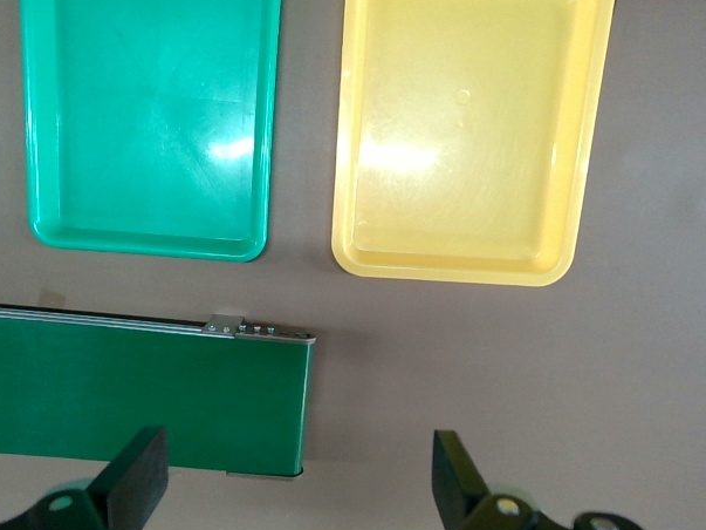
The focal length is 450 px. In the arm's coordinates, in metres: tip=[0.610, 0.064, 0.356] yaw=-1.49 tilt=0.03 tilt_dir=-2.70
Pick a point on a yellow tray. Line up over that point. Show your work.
Yellow tray: pixel (466, 133)
Going straight down, the gripper lands at: (318, 281)
Error right in the image: about 0.164 m
Error up in the image: about 0.162 m
Image right, in the arm's axes = (cos(yaw), sin(yaw)) = (cos(-1.49), sin(-1.49)) = (0.081, -0.997)
Image up, in the arm's axes = (-sin(yaw), cos(yaw)) = (0.997, 0.081)
Move = error right * image right + error up * image up = 0.164 * (0.081, -0.997) + 0.162 * (0.997, 0.081) = (0.175, -0.150) m
New position = tip + move = (0.610, 0.064) + (0.175, -0.150) = (0.785, -0.086) m
Distance to move = sqrt(0.175^2 + (-0.150)^2) = 0.230 m
Lined up already (within 0.02 m)? 0.230 >= 0.02, so no
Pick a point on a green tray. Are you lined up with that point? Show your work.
Green tray: pixel (150, 115)
Going straight down, the gripper lands at: (318, 281)
Error right in the image: about -0.177 m
Error up in the image: about 0.183 m
Image right, in the arm's axes = (cos(yaw), sin(yaw)) = (cos(-1.49), sin(-1.49)) = (0.081, -0.997)
Image up, in the arm's axes = (-sin(yaw), cos(yaw)) = (0.997, 0.081)
Move = error right * image right + error up * image up = -0.177 * (0.081, -0.997) + 0.183 * (0.997, 0.081) = (0.168, 0.191) m
New position = tip + move = (0.610, 0.064) + (0.168, 0.191) = (0.778, 0.255) m
Distance to move = sqrt(0.168^2 + 0.191^2) = 0.254 m
Lined up (within 0.02 m)? 0.254 >= 0.02, so no
